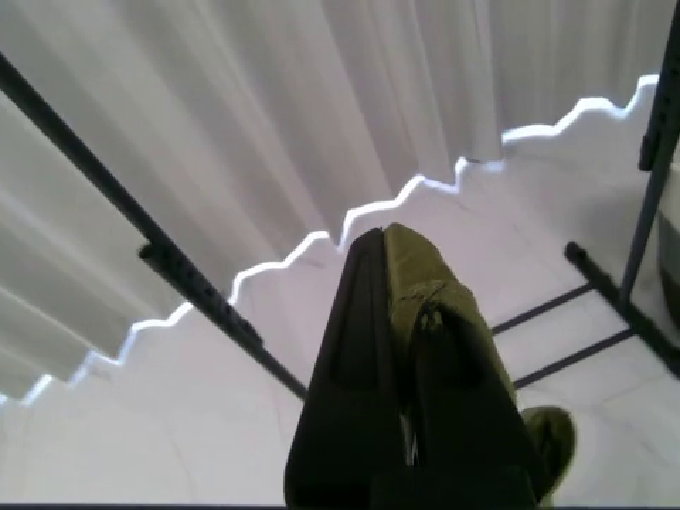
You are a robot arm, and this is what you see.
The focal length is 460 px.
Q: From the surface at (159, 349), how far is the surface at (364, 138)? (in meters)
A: Approx. 0.929 m
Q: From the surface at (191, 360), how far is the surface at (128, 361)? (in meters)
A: Approx. 0.249 m
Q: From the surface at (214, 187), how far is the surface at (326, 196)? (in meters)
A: Approx. 0.326 m
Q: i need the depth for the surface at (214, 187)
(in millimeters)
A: Approx. 1268 mm
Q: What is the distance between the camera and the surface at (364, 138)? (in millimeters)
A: Approx. 1282 mm
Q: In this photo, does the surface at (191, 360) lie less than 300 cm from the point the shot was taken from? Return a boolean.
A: True
